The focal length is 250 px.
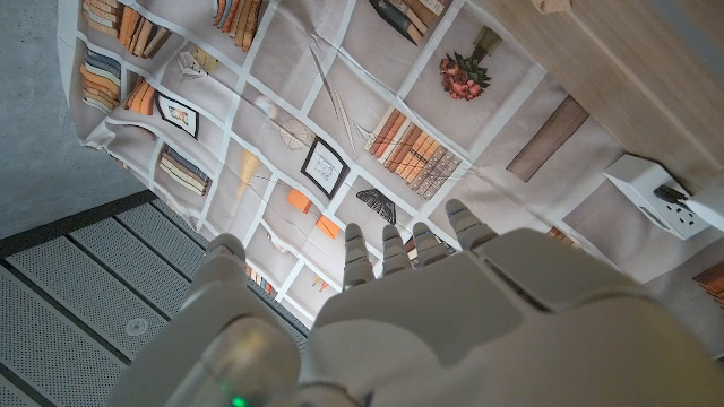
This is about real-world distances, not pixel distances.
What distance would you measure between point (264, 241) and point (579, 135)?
0.757m

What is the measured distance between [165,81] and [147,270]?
1045 mm

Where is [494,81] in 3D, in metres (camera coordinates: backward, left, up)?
(-0.464, -0.255, 0.216)

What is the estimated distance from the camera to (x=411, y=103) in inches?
19.96

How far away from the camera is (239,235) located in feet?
2.456

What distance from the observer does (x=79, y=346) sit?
37.57 inches

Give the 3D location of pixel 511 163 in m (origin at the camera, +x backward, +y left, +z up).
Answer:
(-0.498, -0.308, 0.084)

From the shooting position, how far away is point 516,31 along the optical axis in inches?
16.07

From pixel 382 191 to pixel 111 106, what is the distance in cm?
81.8

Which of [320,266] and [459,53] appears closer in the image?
[459,53]

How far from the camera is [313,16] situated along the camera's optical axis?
509 mm

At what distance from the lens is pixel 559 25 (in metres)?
0.316

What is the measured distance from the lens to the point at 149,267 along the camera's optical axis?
1276 mm

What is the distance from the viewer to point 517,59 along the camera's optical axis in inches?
17.52

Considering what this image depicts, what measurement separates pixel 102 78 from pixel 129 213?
0.944 m

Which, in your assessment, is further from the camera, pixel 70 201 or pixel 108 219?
pixel 108 219
